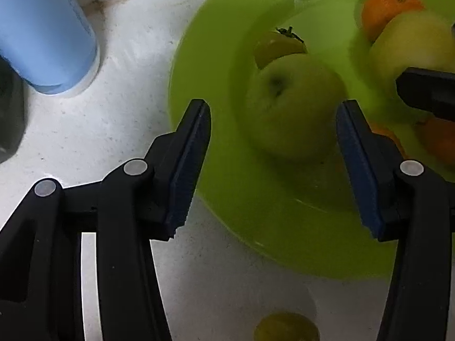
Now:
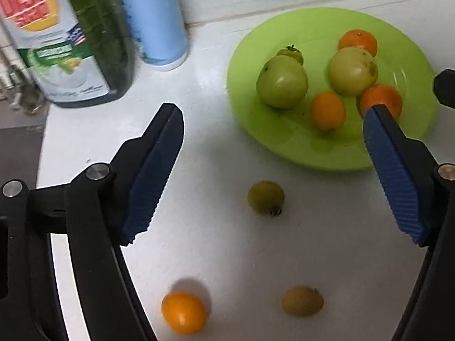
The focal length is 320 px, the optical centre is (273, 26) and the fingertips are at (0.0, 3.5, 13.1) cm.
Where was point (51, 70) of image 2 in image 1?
out of view
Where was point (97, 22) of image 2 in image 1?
out of view
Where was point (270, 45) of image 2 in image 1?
[243, 23]
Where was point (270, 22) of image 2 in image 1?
out of view
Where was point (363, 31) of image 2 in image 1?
out of view
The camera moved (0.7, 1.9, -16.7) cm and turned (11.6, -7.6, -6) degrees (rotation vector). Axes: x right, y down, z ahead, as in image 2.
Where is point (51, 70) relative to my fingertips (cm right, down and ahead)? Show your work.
Same point in image 1: out of view, so can't triangulate
Estimated depth: about 25.4 cm
Right of the camera: about -21.4 cm
Down from the camera: about 4.3 cm
Offset = (right, down, depth) - fingertips = (-21.4, 4.3, 25.4) - (0.0, 3.5, 13.1) = (-21.4, 0.8, 12.3) cm
Would closing now pinch that exact spot? no
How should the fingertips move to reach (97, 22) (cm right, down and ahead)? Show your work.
Same point in image 1: out of view, so can't triangulate
Estimated depth: about 26.1 cm
Right of the camera: about -16.1 cm
Down from the camera: about -0.4 cm
Offset = (right, down, depth) - fingertips = (-16.1, -0.4, 26.1) - (0.0, 3.5, 13.1) = (-16.1, -3.9, 13.0) cm
Would closing now pinch that exact spot? no
